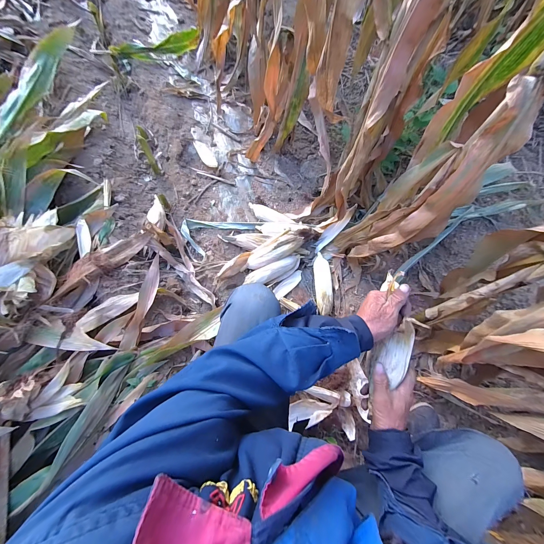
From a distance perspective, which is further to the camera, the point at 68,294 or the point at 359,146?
the point at 68,294

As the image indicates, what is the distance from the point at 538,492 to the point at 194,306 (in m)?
1.12

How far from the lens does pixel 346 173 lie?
2.599ft

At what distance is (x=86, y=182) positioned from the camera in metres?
1.11

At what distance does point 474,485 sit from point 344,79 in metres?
1.61

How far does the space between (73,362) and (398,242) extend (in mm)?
1034

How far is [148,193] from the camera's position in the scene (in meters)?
1.25

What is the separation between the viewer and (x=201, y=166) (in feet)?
4.36

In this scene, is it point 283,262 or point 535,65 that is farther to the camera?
point 283,262

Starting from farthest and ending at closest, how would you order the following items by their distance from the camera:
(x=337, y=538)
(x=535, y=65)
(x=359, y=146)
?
(x=359, y=146), (x=535, y=65), (x=337, y=538)

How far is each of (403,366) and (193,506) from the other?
423mm

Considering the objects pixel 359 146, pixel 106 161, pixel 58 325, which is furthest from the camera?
pixel 106 161

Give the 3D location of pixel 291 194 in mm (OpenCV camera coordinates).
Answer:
(95, -376, 1228)

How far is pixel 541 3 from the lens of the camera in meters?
0.39

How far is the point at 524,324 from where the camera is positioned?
18.70 inches

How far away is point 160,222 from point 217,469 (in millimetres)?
1010

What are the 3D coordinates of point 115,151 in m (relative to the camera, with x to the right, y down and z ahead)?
(-0.775, -0.597, 1.259)

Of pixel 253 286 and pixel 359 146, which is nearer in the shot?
pixel 253 286

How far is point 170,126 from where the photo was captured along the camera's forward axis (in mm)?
1354

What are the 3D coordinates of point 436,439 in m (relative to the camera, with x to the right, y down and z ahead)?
(0.328, 0.335, 0.509)

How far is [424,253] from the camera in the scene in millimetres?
1040

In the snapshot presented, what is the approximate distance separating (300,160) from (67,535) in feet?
4.63

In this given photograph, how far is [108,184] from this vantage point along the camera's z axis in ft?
3.51
